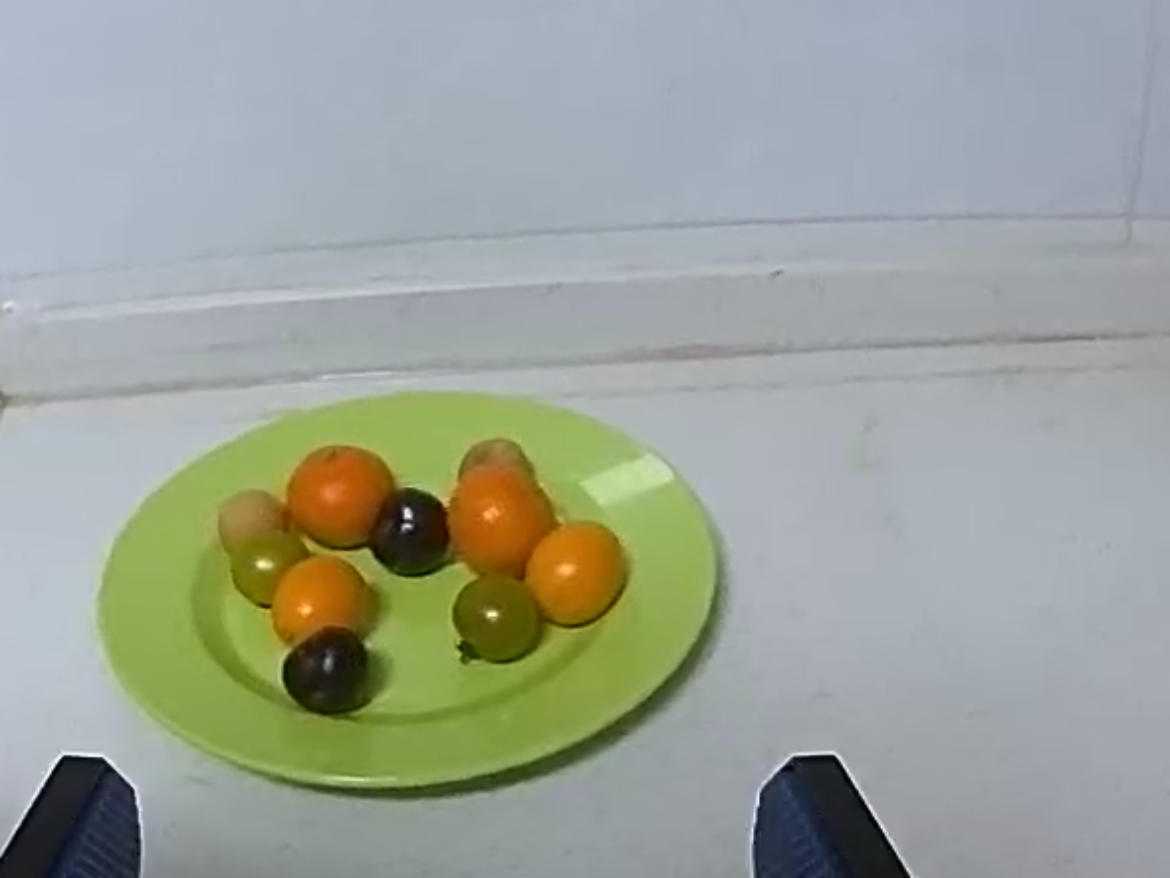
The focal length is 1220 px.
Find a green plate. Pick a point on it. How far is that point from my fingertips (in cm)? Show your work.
Where the fingertips would meet: at (456, 783), depth ≈ 12.9 cm
Green plate: at (191, 645), depth ≈ 40.9 cm
Forward = object depth − fingertip depth = 40.9 − 12.9 = 28.0 cm
Right of the fingertips ≈ -8.8 cm
Down from the fingertips ≈ 3.1 cm
Straight-line distance = √(forward² + right² + down²) = √(28.0² + (-8.8)² + 3.1²) = 29.5 cm
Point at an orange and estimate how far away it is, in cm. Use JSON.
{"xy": [578, 573], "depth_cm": 40.1}
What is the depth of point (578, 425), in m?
0.494
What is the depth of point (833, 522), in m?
0.461
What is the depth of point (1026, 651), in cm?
38.9
